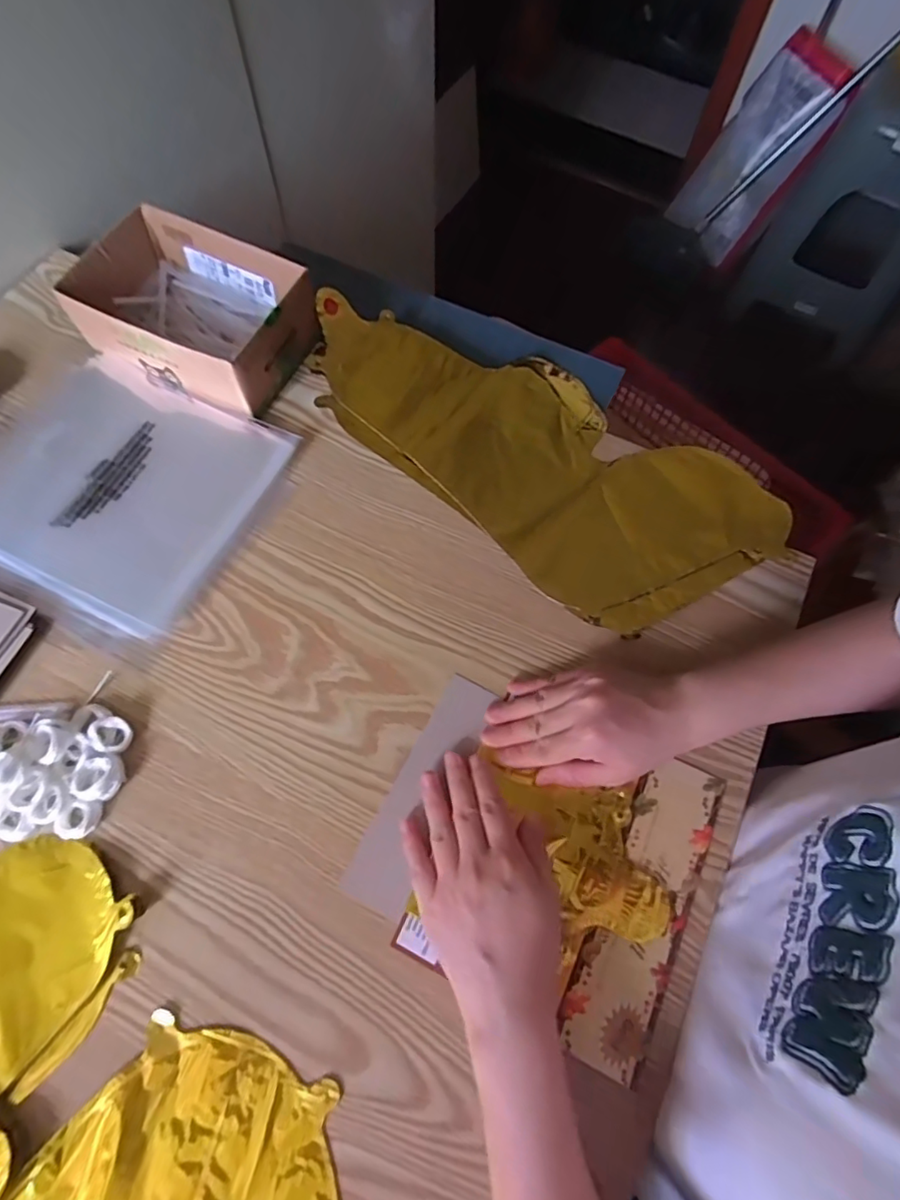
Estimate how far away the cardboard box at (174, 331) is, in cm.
51.3
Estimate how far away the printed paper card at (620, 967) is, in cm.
37.1
